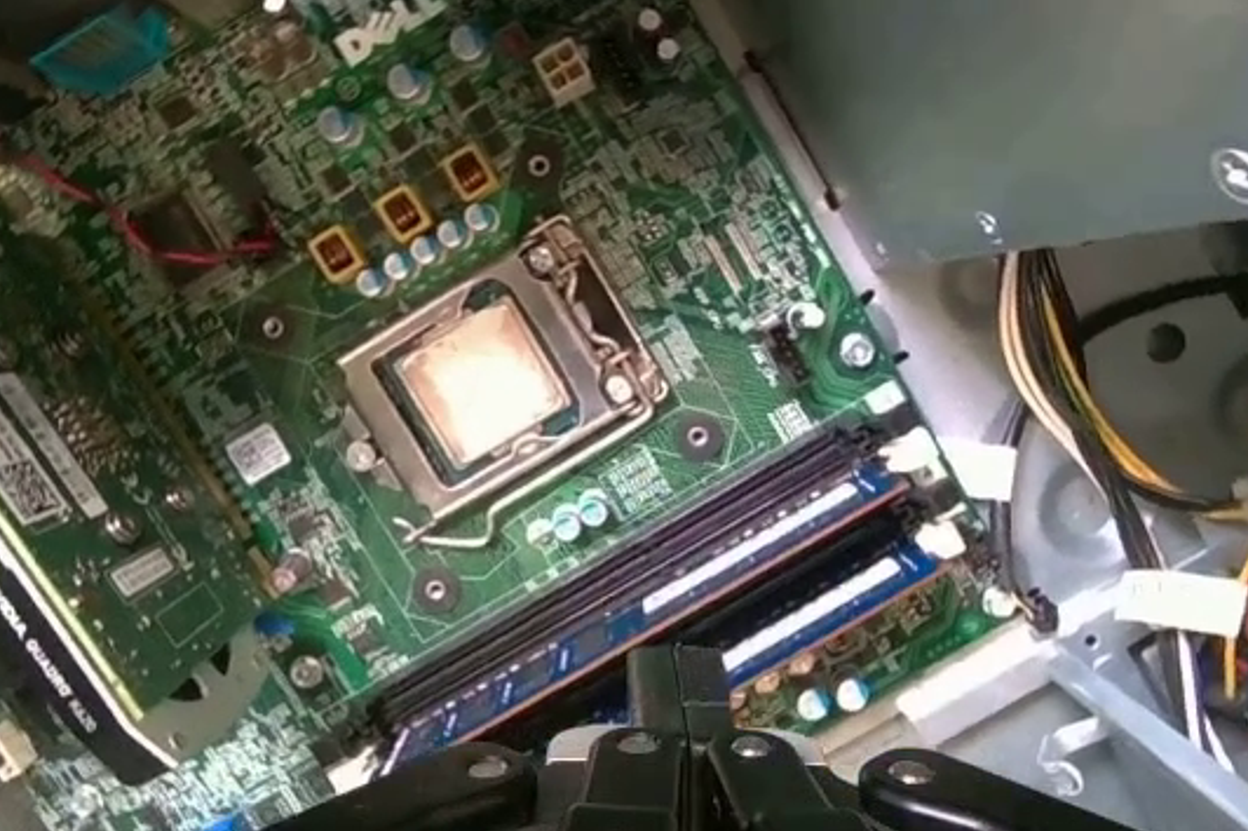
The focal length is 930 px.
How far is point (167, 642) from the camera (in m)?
0.175
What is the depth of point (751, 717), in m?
0.233
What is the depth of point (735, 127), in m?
0.220
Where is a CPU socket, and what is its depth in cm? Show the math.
Location: (521, 372)
Opposite edges: (386, 468), (625, 311)
Apparent size = sqrt((625 - 386)^2 + (468 - 311)^2) = 286 px
True size: about 6.9 cm
Distance from the camera = focal length * true size / apparent size = 930 * 6.9 / 286 = 22.4 cm
